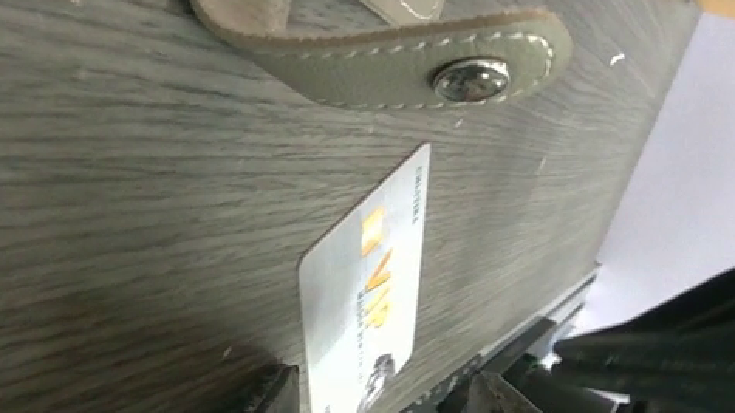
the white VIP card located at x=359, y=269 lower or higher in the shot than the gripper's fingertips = higher
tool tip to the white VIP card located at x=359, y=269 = 1.2 in
